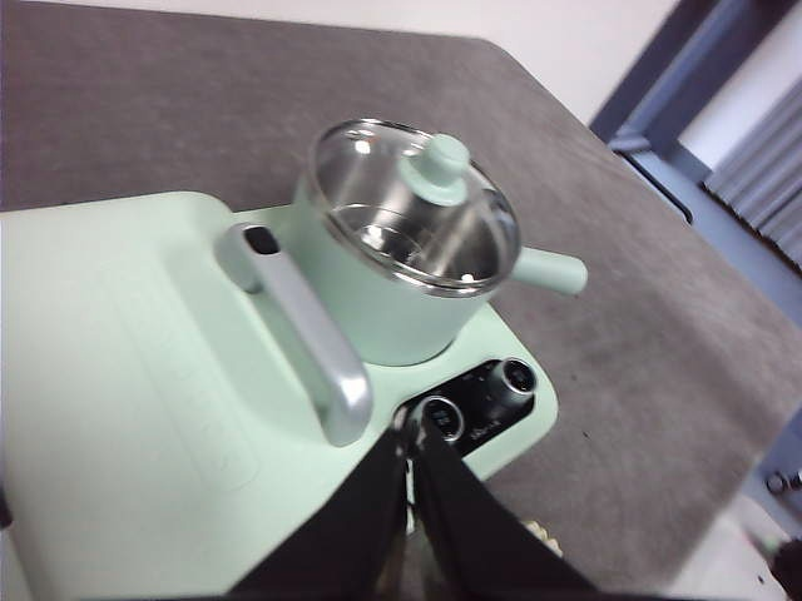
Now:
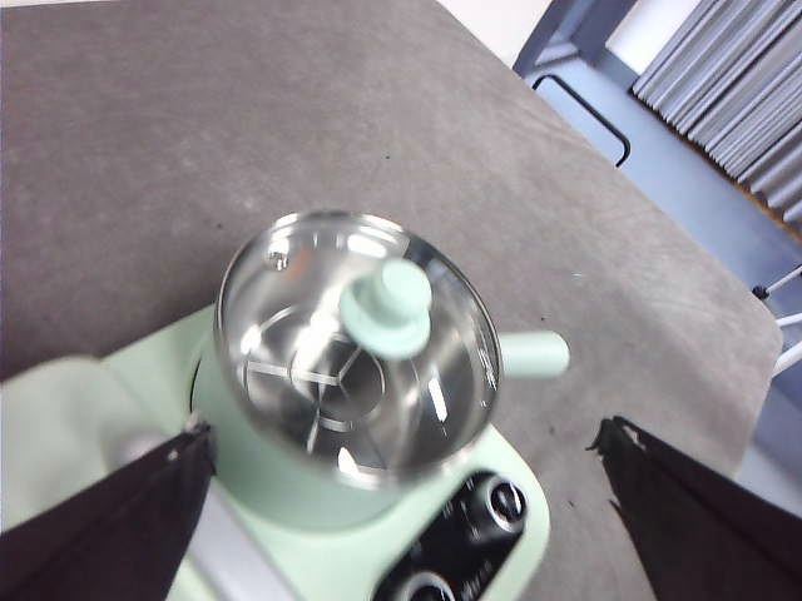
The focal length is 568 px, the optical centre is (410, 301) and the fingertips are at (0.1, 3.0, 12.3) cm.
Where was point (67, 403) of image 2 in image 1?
[191, 211]
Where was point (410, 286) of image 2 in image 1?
[455, 149]
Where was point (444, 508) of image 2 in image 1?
[463, 374]
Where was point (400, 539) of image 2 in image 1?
[425, 382]
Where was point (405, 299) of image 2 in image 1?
[449, 157]
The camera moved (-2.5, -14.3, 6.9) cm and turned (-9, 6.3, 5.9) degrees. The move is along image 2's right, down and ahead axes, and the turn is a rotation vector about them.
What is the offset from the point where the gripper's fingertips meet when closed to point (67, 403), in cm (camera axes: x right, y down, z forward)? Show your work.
In image 1: (191, 211)
Lens distortion: small
Without the rotation = (191, 211) rotated by (9, -6.3, -5.9) degrees = (92, 138)
Disparity in y = 138 − 403 = -265 px
Pixels from centre = 138 − 301 = -163 px
Depth = (focal length × move down − pixels from centre × move ahead) / disparity = (568 × (-14.3) − (-163) × 6.9) / (-265) = (-8122.4 − (-1124.7)) / (-265) = -6997.7 / (-265) = 26.4 cm
Right of the camera ≈ -15.8 cm
Down from the camera ≈ 4.8 cm
Offset = (right, down, depth) − fingertips = (-15.8, 4.8, 26.4) − (0.1, 3.0, 12.3) = (-15.9, 1.8, 14.1) cm
Between the fingers? no
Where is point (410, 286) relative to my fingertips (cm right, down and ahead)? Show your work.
In image 1: (455, 149)
Lens distortion: small
Without the rotation = (455, 149) rotated by (9, -6.3, -5.9) degrees = (372, 48)
Disparity in y = 48 − 286 = -238 px
Pixels from centre = 48 − 301 = -253 px
Depth = (focal length × move down − pixels from centre × move ahead) / disparity = (568 × (-14.3) − (-253) × 6.9) / (-238) = (-8122.4 − (-1745.7)) / (-238) = -6376.7 / (-238) = 26.8 cm
Right of the camera = (x − centre x) × depth / focal length = (410 − 410) × 26.8 / 568 = 0.0 cm
Down from the camera = (y − centre y) × depth / focal length = (286 − 301) × 26.8 / 568 = -0.7 cm
Offset = (right, down, depth) − fingertips = (0.0, -0.7, 26.8) − (0.1, 3.0, 12.3) = (-0.1, -3.7, 14.5) cm
Between the fingers? no
